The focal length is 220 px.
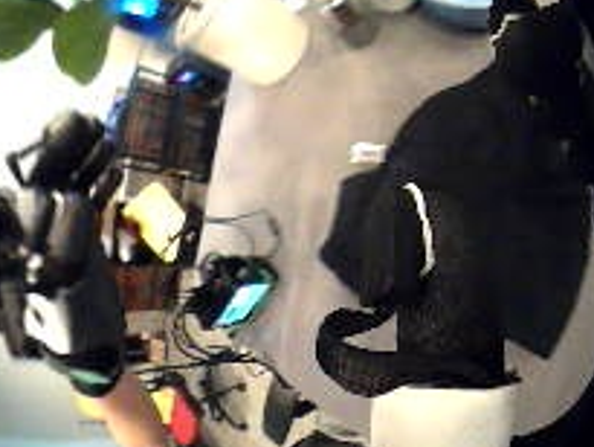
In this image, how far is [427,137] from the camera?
0.219 meters

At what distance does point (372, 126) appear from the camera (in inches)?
11.36

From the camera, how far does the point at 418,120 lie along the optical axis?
8.99 inches

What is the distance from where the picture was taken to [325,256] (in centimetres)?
29.3

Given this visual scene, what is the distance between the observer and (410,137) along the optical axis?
23.4cm
